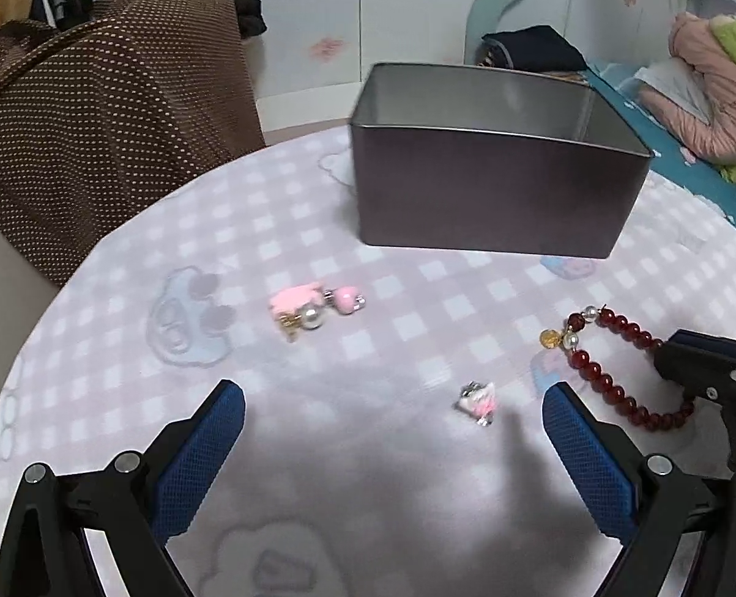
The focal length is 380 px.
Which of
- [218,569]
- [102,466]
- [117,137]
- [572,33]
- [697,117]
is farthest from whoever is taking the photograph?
[572,33]

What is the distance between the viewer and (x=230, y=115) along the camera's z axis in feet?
2.27

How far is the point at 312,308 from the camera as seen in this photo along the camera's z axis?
166 millimetres

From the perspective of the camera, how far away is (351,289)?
6.60 inches

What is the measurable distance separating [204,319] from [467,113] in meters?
0.20

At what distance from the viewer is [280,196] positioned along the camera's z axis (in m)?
0.23

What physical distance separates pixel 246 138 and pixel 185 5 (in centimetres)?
36.8

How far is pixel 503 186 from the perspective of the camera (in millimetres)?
155

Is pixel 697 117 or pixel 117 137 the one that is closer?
pixel 117 137

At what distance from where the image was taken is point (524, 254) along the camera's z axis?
186mm

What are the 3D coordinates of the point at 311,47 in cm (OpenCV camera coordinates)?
(-20.1, -81.4, 102.1)

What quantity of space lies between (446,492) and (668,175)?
3.368 feet

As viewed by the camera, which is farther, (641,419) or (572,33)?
(572,33)

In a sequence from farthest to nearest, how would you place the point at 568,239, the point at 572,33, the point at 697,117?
1. the point at 572,33
2. the point at 697,117
3. the point at 568,239

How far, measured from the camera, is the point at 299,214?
214 mm

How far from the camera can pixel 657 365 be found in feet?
0.43

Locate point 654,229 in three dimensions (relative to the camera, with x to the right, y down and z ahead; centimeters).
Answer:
(18.9, -4.4, 19.2)

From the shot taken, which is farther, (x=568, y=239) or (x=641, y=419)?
(x=568, y=239)

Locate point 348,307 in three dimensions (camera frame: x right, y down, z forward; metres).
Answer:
(-0.009, 0.004, 0.166)

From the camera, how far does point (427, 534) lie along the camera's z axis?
0.11 meters

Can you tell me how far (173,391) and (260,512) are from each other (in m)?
0.07

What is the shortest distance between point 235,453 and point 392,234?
0.413ft

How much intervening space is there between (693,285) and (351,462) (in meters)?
0.21
